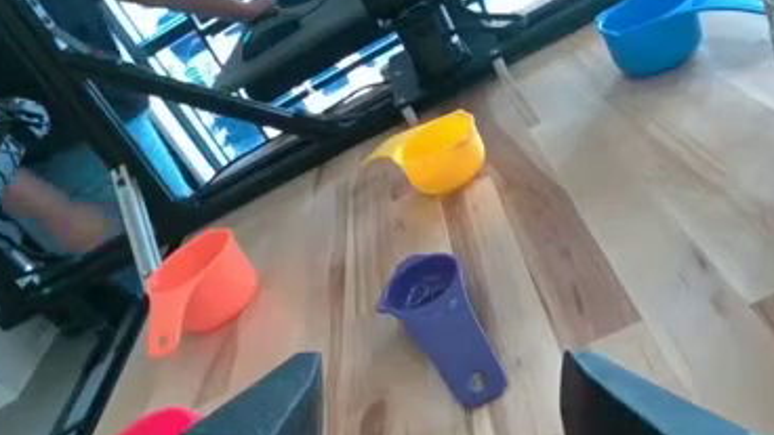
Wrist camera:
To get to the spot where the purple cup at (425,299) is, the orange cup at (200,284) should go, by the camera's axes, 0.18 m to the right, 0.01 m down and 0.12 m back.
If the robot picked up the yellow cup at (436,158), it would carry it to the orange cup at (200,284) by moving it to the left in the frame.
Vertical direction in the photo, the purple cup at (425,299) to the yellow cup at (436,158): up.
